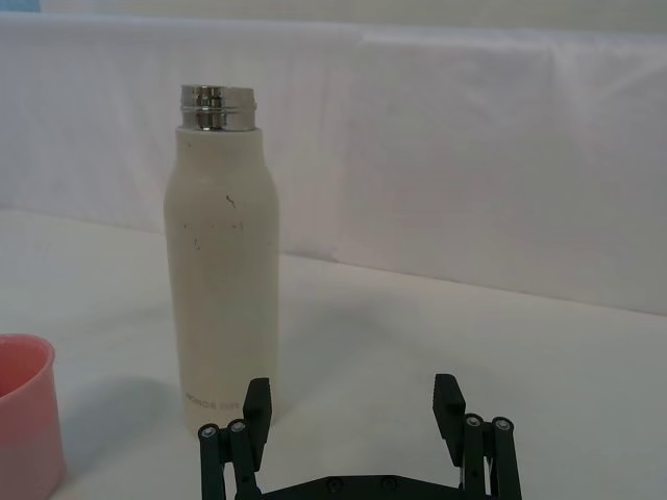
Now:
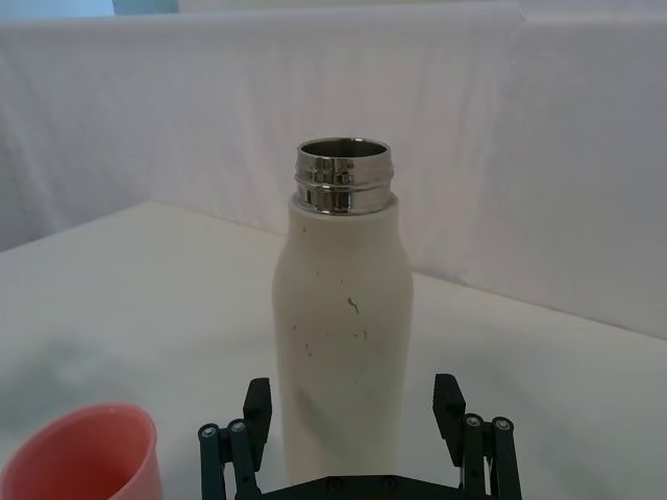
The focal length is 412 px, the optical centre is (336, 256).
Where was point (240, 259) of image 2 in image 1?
[120, 256]
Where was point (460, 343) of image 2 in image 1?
[332, 301]
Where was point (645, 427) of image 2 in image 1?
[468, 339]
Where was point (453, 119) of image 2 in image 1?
[314, 116]
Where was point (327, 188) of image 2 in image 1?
[206, 109]
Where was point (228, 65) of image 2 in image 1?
[101, 65]
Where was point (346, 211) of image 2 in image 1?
[221, 128]
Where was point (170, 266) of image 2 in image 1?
[40, 265]
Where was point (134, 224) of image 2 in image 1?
out of view
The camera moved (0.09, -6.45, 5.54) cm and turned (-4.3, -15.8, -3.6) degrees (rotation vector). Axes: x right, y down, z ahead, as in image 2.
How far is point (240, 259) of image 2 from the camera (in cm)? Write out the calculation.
In image 1: (120, 256)
Lens distortion: small
Without the rotation = (120, 256) rotated by (4.3, 15.8, 3.6) degrees = (250, 217)
Parallax in y = 217 - 259 = -42 px
Pixels from centre = 217 - 256 = -39 px
Depth = (focal length × move down - pixels from centre × move ahead) / parallax = (412 × (-6.45) - (-39) × 5.54) / (-42) = (-2657.4 - (-216.06)) / (-42) = -2441.34 / (-42) = 58.1 cm
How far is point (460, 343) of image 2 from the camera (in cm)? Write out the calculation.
In image 1: (332, 301)
Lens distortion: small
Without the rotation = (332, 301) rotated by (4.3, 15.8, 3.6) degrees = (446, 274)
Parallax in y = 274 - 343 = -69 px
Pixels from centre = 274 - 256 = 18 px
Depth = (focal length × move down - pixels from centre × move ahead) / parallax = (412 × (-6.45) - 18 × 5.54) / (-69) = (-2657.4 - 99.72) / (-69) = -2757.12 / (-69) = 40.0 cm
